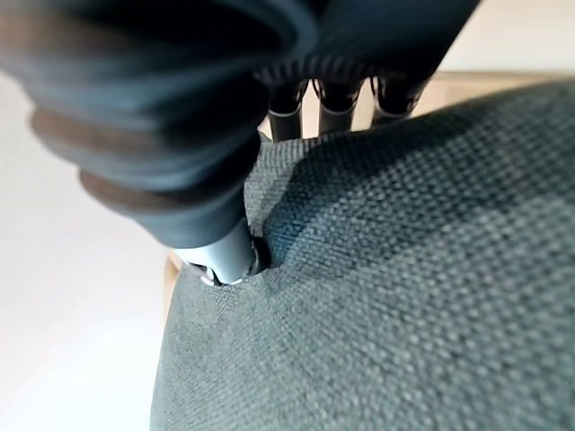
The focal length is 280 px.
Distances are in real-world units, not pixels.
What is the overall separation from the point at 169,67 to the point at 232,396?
117mm

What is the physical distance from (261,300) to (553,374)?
88 mm

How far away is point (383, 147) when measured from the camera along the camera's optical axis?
87 mm

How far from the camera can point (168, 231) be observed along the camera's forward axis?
0.249 feet

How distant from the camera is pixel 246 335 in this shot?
12.0cm

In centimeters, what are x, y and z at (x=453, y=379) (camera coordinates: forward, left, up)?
(6.1, -3.8, -3.2)

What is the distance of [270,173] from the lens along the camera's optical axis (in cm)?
12.0

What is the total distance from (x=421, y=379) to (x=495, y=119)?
0.06 metres

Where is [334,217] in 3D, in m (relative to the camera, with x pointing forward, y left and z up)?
(0.094, -0.020, 0.004)

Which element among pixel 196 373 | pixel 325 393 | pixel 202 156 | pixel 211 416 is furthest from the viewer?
pixel 196 373

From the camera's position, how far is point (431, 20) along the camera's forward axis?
0.06 m

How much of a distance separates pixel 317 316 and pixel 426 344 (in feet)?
0.11

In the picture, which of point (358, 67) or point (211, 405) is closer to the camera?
point (358, 67)

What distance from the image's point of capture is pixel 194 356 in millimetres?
154

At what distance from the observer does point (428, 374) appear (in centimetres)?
6.5

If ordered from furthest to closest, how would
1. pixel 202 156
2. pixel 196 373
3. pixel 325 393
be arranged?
1. pixel 196 373
2. pixel 325 393
3. pixel 202 156

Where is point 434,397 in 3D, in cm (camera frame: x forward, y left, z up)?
(6.2, -3.5, -3.7)

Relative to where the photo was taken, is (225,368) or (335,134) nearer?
(335,134)

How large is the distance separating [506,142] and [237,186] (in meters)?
0.06

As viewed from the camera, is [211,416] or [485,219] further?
[211,416]

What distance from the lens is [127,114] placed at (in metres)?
0.05

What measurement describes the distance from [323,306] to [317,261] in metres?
0.01

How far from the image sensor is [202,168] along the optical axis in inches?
2.45
